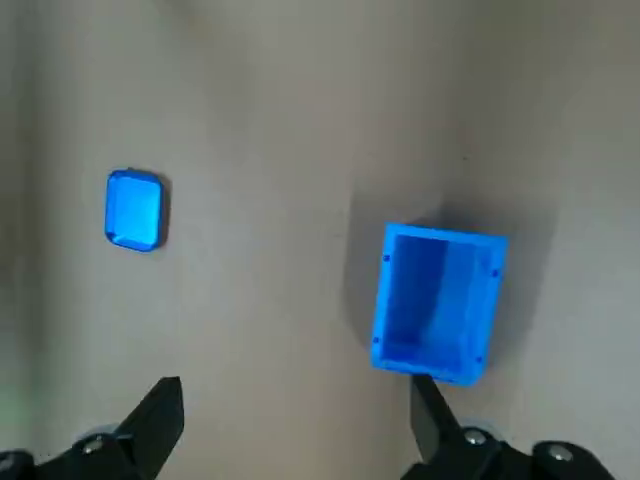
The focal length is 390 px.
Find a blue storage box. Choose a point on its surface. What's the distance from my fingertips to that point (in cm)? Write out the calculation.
Where the fingertips would meet: pixel (300, 377), depth ≈ 15.6 cm
Blue storage box: pixel (441, 275), depth ≈ 45.1 cm
Ahead = object depth - fingertip depth = 45.1 - 15.6 = 29.5 cm
Right of the fingertips ≈ 14.8 cm
Down from the fingertips ≈ -1.5 cm
Straight-line distance = sqrt(ahead^2 + right^2 + down^2) = sqrt(29.5^2 + 14.8^2 + (-1.5)^2) = 33.0 cm
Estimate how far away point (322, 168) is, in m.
0.471
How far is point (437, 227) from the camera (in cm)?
44.6
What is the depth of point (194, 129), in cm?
50.8
